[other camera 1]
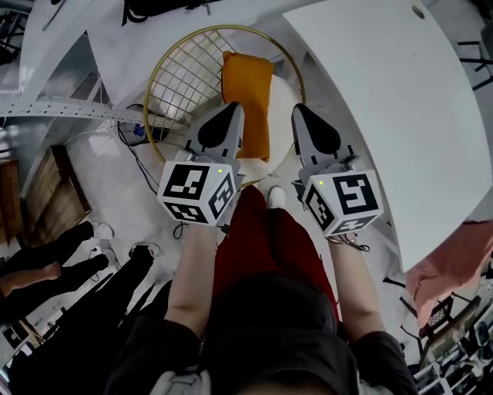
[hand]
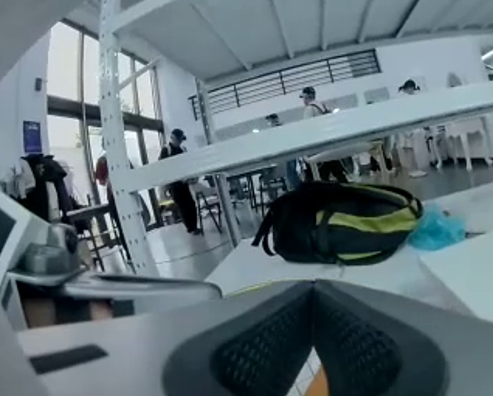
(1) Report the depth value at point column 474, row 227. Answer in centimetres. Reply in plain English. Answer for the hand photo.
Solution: Relative to the camera, point column 474, row 227 sits at a depth of 46.1 centimetres.
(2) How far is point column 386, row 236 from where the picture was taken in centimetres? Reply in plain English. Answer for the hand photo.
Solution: The distance between the lens and point column 386, row 236 is 49.6 centimetres.
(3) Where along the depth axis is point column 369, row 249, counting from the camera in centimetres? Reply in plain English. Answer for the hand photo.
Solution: From where the picture was taken, point column 369, row 249 is about 51.8 centimetres away.
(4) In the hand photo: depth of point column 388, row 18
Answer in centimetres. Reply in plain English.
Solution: Point column 388, row 18 sits 63.7 centimetres from the camera.
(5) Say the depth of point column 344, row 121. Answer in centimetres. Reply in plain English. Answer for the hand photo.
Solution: The estimated depth of point column 344, row 121 from the camera is 39.5 centimetres.
